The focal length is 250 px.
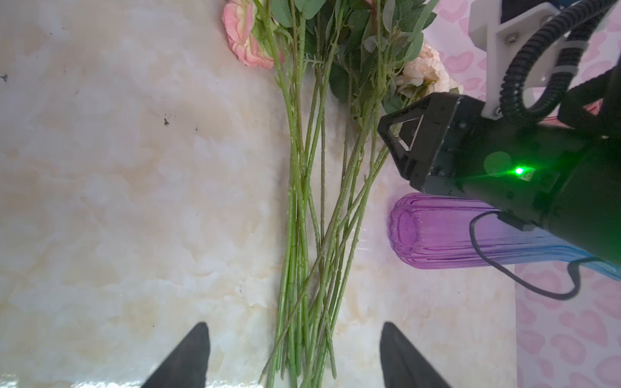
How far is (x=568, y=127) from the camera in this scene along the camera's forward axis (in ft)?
0.509

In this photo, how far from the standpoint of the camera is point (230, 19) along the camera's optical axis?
0.225m

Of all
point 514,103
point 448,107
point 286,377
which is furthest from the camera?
point 286,377

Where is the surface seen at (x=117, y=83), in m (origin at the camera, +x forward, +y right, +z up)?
(0.190, -0.154, 0.082)

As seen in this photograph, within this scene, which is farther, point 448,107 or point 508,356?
point 508,356

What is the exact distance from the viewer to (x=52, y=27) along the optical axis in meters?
0.168

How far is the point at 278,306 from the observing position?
0.838 feet

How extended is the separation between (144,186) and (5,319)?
0.352ft

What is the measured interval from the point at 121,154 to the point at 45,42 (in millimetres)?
85

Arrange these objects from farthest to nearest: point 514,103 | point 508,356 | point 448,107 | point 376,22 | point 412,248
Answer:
point 508,356, point 412,248, point 376,22, point 448,107, point 514,103

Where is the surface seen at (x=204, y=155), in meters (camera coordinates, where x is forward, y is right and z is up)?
(0.227, -0.098, 0.034)

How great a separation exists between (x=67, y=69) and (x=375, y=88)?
0.298 meters

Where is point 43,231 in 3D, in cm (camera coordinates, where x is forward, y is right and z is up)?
(15.5, -17.7, -2.3)

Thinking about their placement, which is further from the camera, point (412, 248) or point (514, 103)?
point (412, 248)

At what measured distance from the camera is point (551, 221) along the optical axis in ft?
0.482

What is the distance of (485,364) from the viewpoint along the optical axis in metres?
0.542

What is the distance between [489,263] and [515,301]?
59.0 cm

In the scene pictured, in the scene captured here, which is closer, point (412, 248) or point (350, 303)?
point (350, 303)

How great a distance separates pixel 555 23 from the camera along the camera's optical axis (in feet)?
0.464

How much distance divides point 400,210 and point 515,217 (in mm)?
215

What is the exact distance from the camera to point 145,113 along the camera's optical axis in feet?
0.657

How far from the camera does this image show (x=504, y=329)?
62.7 cm

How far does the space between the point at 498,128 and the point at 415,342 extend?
13.47 inches
